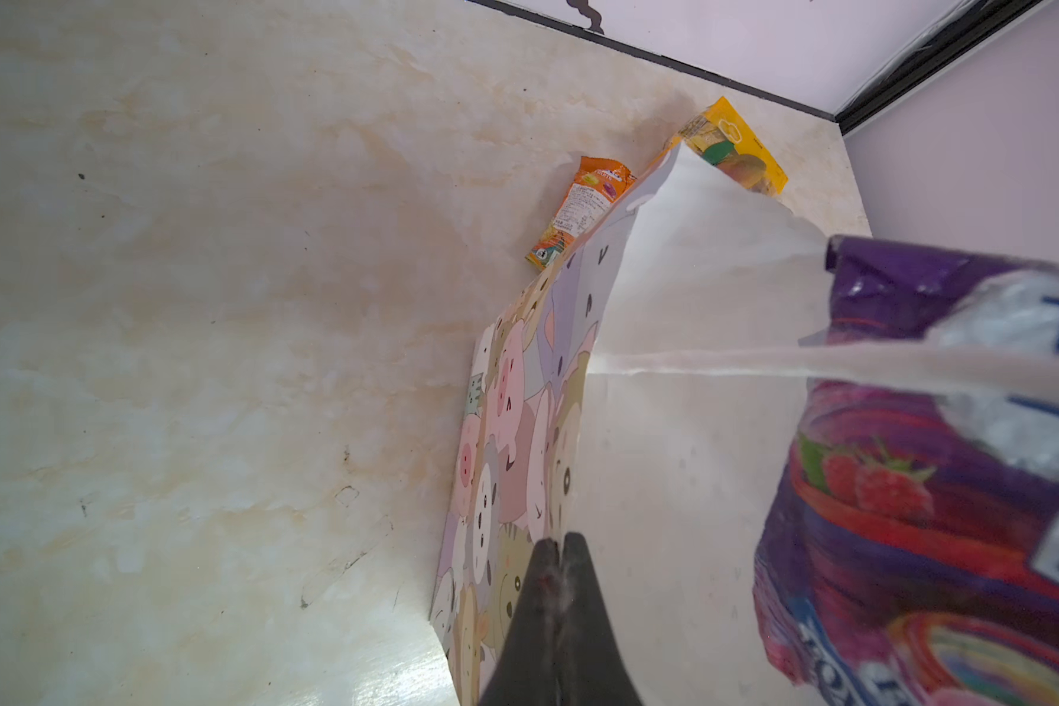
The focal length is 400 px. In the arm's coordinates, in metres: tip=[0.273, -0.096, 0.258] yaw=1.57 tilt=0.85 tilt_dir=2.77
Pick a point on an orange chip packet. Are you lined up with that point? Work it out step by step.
Orange chip packet: pixel (602, 181)
Going straight down, the gripper lands at: (433, 502)
Offset right in the picture ≈ 0.143 m
Offset up in the picture ≈ 0.293 m
Picture right, in the arm's axes = (cos(yaw), sin(yaw)) = (cos(1.57), sin(1.57)) = (0.001, 1.000)
Picture up, in the arm's axes = (-sin(yaw), cos(yaw)) = (-1.000, 0.001)
Move = offset right · picture right + offset up · picture up = 0.143 · (0.001, 1.000) + 0.293 · (-1.000, 0.001) = (-0.293, 0.143) m
Target = tip + move = (0.273, -0.096) + (-0.293, 0.143) = (-0.020, 0.047) m
Length of the move = √((-0.293)² + 0.143²) = 0.326 m
Lined up (within 0.02 m)? 0.326 ≥ 0.02, so no
